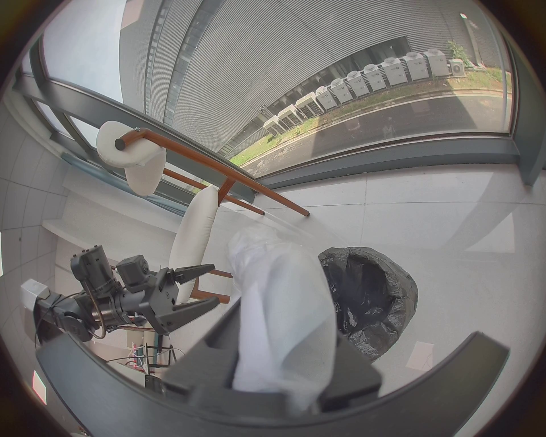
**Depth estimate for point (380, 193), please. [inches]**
~17.9 in.

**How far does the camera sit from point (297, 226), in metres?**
~0.700 m.

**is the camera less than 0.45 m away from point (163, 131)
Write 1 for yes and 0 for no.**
0

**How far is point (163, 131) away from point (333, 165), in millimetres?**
~951 mm.

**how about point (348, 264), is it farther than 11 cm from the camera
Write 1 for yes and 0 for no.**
1

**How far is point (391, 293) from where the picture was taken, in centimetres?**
~18.3 cm.

